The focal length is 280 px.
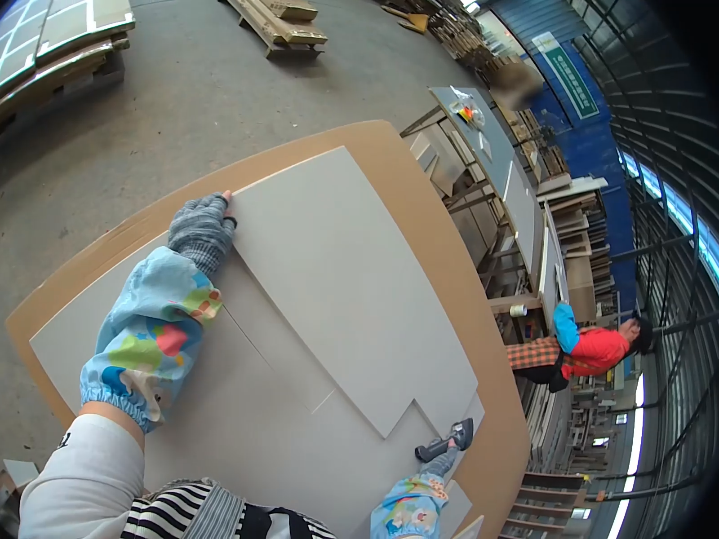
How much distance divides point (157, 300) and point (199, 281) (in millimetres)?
56

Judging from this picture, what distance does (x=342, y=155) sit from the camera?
1.847 ft

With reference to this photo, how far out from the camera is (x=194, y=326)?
271mm

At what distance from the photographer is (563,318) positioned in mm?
1205

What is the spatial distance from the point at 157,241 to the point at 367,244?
373 millimetres

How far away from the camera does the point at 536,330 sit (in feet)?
6.82

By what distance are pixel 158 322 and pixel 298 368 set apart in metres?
0.23

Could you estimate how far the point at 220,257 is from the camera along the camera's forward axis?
1.095ft

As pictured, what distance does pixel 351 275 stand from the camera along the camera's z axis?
49.6 centimetres

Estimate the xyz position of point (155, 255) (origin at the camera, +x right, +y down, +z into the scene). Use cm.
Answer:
(-23.9, -1.9, 25.8)

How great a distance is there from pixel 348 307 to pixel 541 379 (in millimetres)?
1607

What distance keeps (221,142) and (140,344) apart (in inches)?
55.24

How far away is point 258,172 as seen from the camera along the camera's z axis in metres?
0.47

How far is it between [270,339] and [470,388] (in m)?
0.60

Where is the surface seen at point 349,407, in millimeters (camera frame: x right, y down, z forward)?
(-13, 243, 440)

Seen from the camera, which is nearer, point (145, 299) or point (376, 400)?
point (145, 299)

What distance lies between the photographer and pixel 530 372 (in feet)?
4.70

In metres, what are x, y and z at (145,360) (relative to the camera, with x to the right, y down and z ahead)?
(-0.215, 0.092, 0.204)

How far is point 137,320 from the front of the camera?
227 mm
